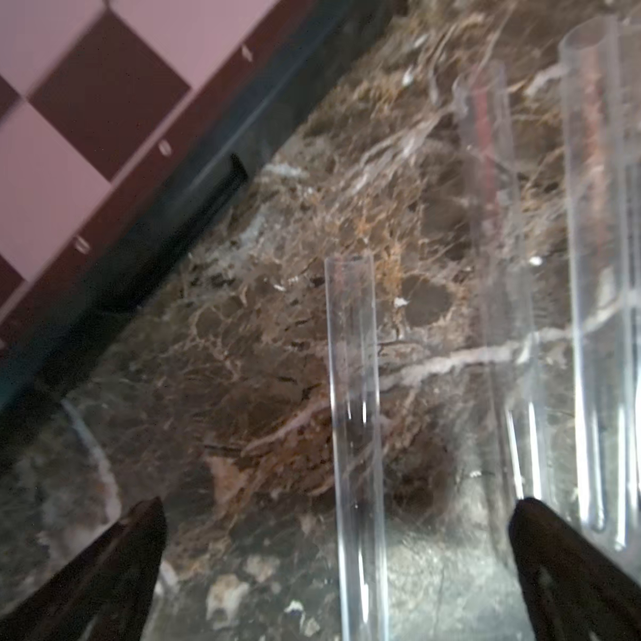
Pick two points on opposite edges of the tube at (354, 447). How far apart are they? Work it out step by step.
Physical span ~ 1.6 cm
Edge pixels: (333, 448), (381, 446)
Span in the image = sqrt((381 - 333)**2 + (448 - 446)**2) = 48 px
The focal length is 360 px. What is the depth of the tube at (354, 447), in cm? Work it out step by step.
Distance = focal length * physical span / span in the image = 360 * 1.6 / 48 = 12.0 cm
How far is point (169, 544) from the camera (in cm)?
11.8
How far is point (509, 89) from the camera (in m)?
0.12
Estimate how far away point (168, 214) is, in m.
0.10
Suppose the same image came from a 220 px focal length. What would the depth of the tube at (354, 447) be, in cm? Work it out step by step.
Distance = focal length * physical span / span in the image = 220 * 1.6 / 48 = 7.3 cm
